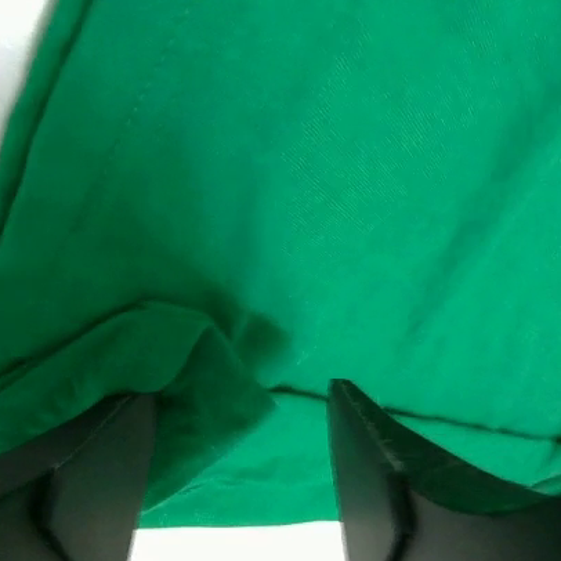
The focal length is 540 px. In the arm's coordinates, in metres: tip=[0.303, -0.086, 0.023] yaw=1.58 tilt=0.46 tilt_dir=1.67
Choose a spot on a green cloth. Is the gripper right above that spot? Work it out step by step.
Green cloth: at (380, 172)
Where the gripper would land: (239, 389)
Gap right in the picture ≈ 0.046 m
Gap up in the picture ≈ 0.049 m
Picture right, in the arm's axes = (cos(yaw), sin(yaw)) = (cos(1.58), sin(1.58)) = (-0.009, 1.000)
Picture up, in the arm's axes = (-sin(yaw), cos(yaw)) = (-1.000, -0.009)
Move = gap right × picture right + gap up × picture up = 0.046 × (-0.009, 1.000) + 0.049 × (-1.000, -0.009) = (-0.049, 0.046) m
New position = tip + move = (0.303, -0.086) + (-0.049, 0.046) = (0.254, -0.040) m
Length of the move = √((-0.049)² + 0.046²) = 0.067 m
Lined up (within 0.02 m)? 0.067 ≥ 0.02, so no
